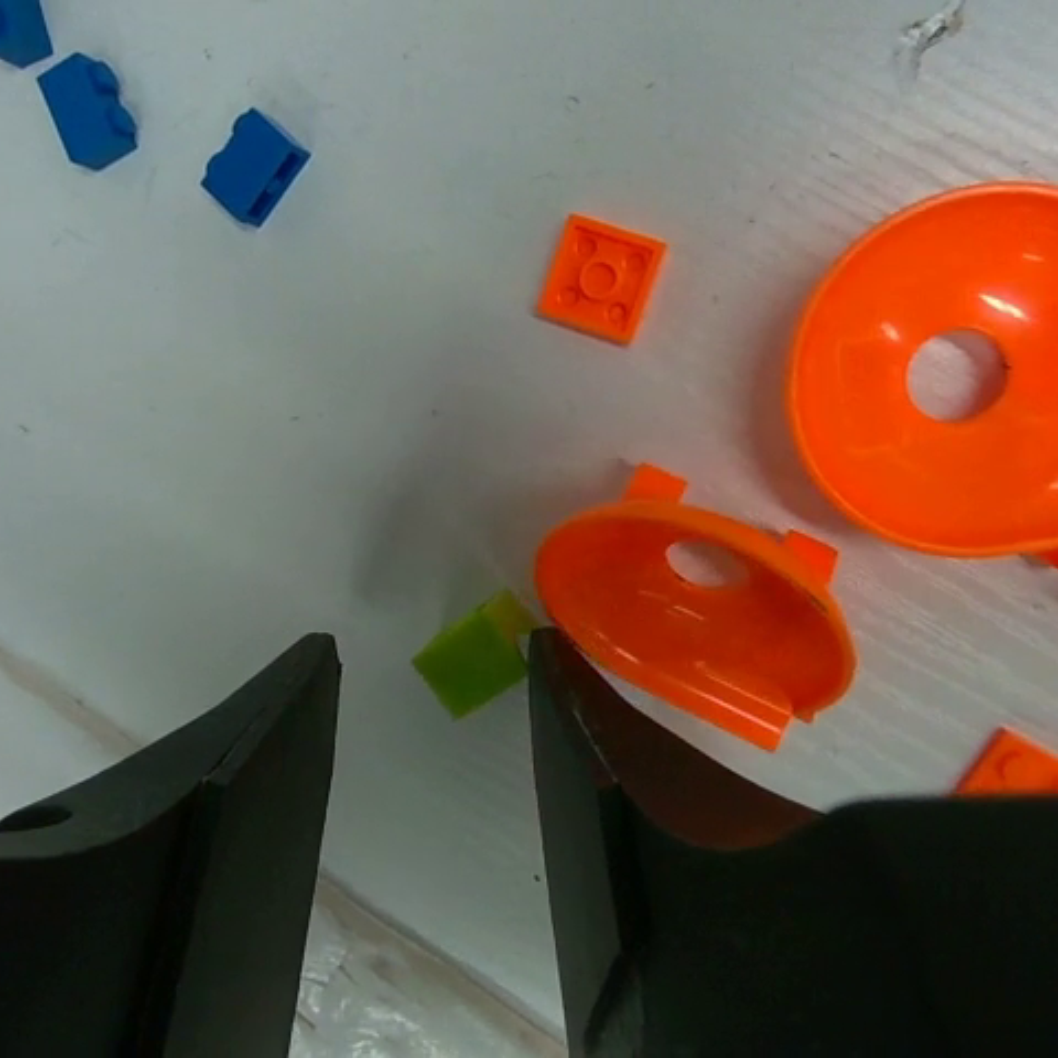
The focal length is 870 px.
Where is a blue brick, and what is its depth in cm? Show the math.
Position in the image: (250, 175)
Edge pixels: (224, 208), (280, 129)
Size in pixels = √((280 − 224)² + (208 − 129)²) = 97 px
Physical size ≈ 1.6 cm
Depth = focal length × physical size / size in pixels = 870 × 1.6 / 97 = 14.4 cm
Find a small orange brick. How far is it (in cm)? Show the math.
Position in the image: (602, 274)
Edge pixels: (584, 329), (618, 229)
Size in pixels = √((618 − 584)² + (329 − 229)²) = 106 px
Physical size ≈ 1.6 cm
Depth = focal length × physical size / size in pixels = 870 × 1.6 / 106 = 13.1 cm
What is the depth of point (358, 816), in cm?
16.9
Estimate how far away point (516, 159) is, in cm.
13.9
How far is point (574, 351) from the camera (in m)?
0.142
